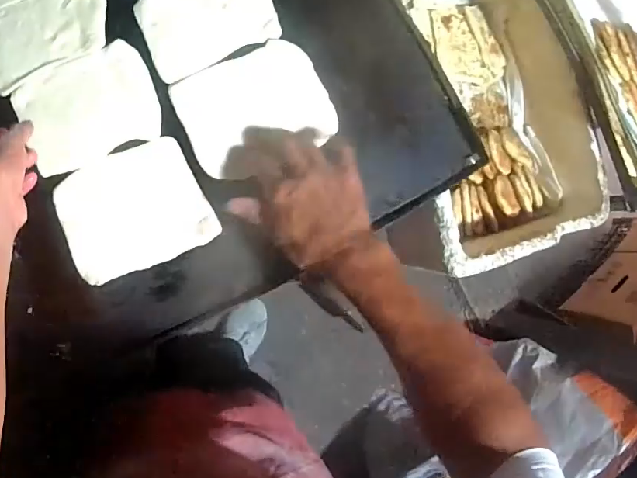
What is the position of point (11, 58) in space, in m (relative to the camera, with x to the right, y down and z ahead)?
(-0.357, -0.215, 0.450)

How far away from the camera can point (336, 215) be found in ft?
1.405

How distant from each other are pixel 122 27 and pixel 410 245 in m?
1.606

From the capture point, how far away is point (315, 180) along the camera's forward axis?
17.17 inches

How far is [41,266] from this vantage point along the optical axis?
1.518ft

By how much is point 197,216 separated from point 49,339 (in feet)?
0.733

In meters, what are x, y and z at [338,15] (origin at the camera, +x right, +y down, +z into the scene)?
(0.035, -0.262, 0.528)

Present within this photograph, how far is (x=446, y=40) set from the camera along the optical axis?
2.919ft

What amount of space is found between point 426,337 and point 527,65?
0.822 m

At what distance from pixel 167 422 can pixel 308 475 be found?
204 millimetres

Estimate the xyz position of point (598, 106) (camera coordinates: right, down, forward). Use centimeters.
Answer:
(55.6, -22.3, 77.7)

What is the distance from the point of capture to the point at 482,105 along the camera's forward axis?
99.6cm

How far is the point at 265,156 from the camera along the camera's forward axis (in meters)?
0.476

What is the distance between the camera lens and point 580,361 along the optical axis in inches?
38.99

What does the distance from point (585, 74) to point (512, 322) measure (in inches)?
31.40

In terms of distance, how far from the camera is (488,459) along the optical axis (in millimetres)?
316

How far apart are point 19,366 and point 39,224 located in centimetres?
17.4

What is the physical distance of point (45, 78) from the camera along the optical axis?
0.455 meters

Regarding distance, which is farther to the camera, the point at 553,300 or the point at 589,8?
the point at 553,300
